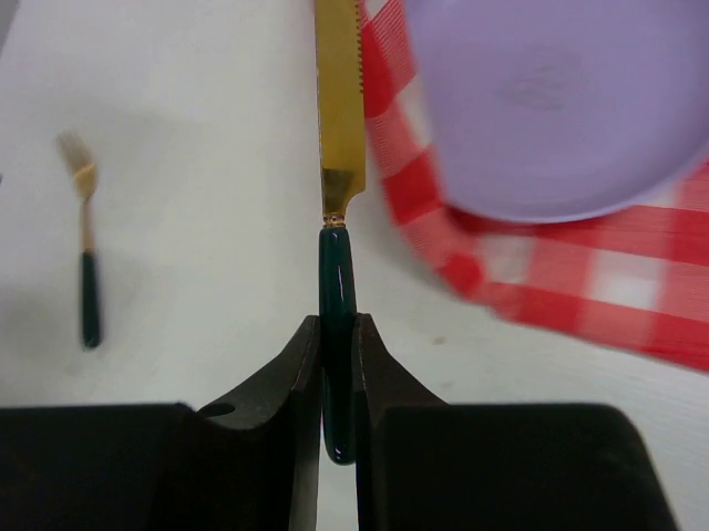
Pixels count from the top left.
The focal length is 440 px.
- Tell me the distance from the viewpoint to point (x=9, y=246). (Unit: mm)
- Depth: 408 millimetres.
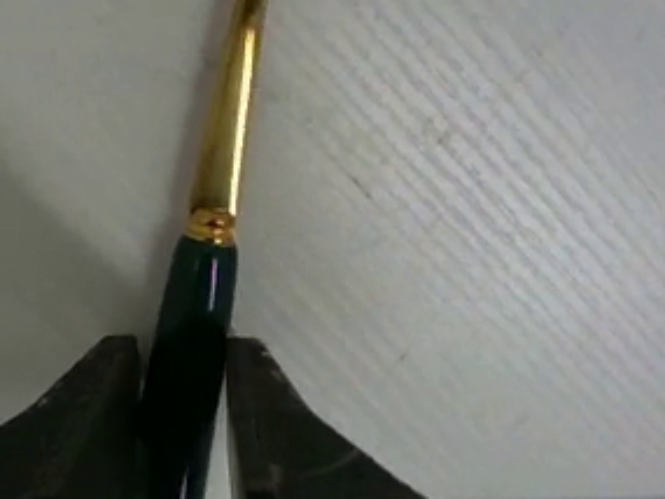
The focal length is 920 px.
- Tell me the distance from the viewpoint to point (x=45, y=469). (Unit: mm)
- Depth: 86 millimetres.
